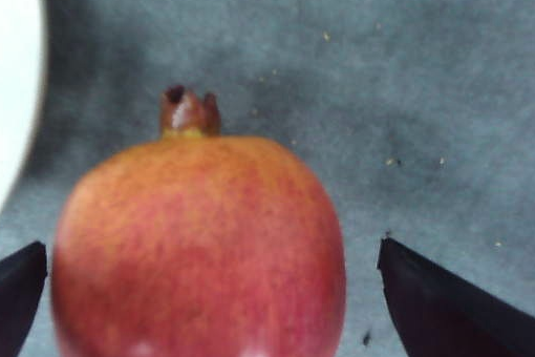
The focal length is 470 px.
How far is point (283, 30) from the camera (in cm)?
15.3
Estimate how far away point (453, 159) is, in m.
0.154
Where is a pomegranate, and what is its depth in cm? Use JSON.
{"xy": [198, 280], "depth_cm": 9.1}
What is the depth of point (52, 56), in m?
0.162
